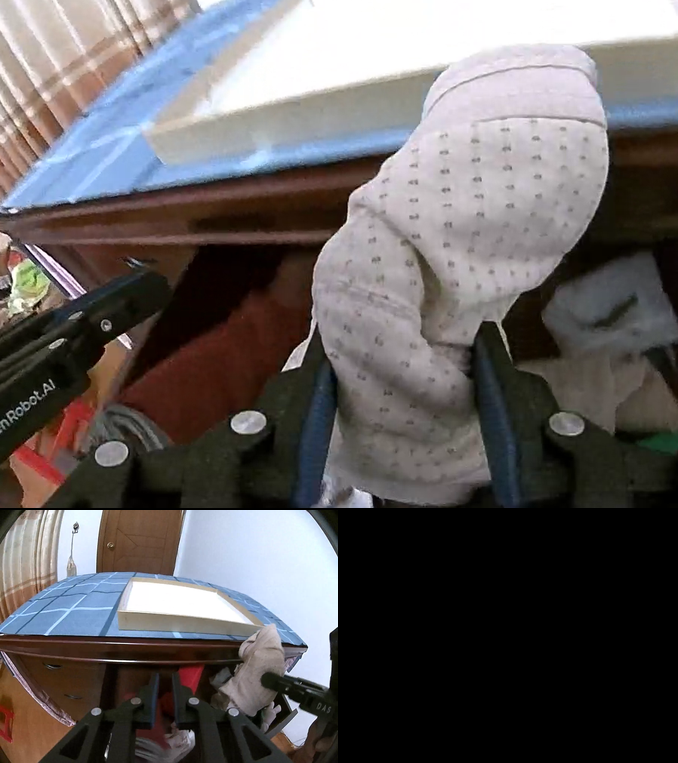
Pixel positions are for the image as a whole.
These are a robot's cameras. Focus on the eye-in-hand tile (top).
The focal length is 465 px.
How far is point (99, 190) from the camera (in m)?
0.32
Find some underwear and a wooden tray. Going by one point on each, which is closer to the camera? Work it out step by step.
Underwear: at (459, 240), depth ≈ 10.4 cm
Wooden tray: at (435, 51), depth ≈ 27.8 cm
Comparison: 10.4 < 27.8
Closer: underwear
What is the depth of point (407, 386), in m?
0.10
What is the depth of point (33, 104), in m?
1.26
